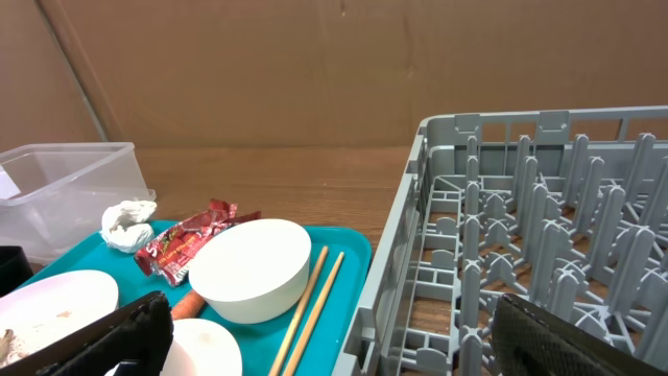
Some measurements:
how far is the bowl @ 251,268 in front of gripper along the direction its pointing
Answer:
That'd be 7.6 inches.
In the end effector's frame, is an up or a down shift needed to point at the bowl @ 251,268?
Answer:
Shift down.
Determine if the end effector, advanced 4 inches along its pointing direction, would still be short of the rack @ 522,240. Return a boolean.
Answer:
true
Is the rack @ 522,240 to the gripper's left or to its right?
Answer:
The answer is right.
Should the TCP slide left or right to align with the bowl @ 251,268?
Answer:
I'd say left.
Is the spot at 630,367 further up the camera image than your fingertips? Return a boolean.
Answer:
False.
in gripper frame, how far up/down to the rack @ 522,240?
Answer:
The gripper should go 4.9 inches down.
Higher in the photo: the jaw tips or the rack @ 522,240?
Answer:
In the photo, the rack @ 522,240 appears higher than the jaw tips.
